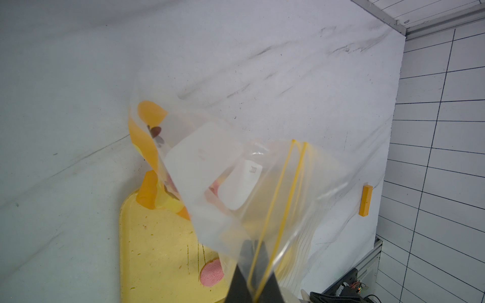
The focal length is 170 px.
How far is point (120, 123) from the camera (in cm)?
19.0
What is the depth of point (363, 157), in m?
0.505
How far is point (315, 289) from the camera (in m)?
0.477
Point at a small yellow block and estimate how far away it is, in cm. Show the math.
Position in the image: (367, 188)
Opposite edges: (363, 216), (368, 185)
Span in the image = √((368 − 363)² + (216 − 185)²) = 31 px
Actual span ≈ 9.6 cm
Distance from the camera = focal length × actual span ÷ span in the image = 170 × 9.6 ÷ 31 = 52.6 cm
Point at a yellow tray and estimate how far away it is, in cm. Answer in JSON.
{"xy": [164, 257], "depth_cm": 23.7}
